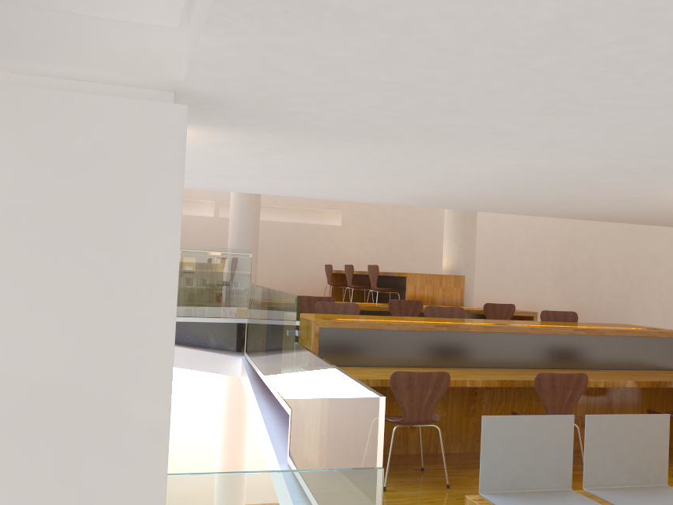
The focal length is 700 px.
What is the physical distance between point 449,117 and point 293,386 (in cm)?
362

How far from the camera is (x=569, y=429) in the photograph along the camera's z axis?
10.3 feet

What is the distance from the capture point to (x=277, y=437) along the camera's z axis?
5.27 meters

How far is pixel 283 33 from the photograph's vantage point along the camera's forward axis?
34.6 inches

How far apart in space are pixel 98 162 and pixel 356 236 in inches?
433

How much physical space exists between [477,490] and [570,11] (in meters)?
3.84

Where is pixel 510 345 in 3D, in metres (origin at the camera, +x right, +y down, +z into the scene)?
(1.30, 0.69, 5.24)

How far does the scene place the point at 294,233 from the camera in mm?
11763

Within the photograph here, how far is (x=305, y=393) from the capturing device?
4284 millimetres

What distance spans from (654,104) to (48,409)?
110 cm

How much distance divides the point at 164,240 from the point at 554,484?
8.33 feet

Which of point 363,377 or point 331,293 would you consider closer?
point 363,377

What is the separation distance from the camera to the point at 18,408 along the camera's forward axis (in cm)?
109

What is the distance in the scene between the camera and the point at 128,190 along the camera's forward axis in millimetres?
1141

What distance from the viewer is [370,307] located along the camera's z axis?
24.4 feet

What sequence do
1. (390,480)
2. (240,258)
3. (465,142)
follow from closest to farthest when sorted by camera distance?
1. (465,142)
2. (390,480)
3. (240,258)

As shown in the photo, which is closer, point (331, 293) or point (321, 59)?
point (321, 59)

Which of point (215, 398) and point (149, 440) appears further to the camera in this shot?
point (215, 398)

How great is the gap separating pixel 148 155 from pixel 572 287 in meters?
9.04

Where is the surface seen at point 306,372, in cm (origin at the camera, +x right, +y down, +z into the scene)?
(-18, 74, 427)

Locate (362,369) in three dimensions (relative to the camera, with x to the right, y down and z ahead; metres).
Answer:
(0.17, 0.79, 4.74)

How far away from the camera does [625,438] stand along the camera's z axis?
10.6 feet

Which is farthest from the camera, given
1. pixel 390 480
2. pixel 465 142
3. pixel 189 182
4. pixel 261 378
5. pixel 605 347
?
pixel 261 378
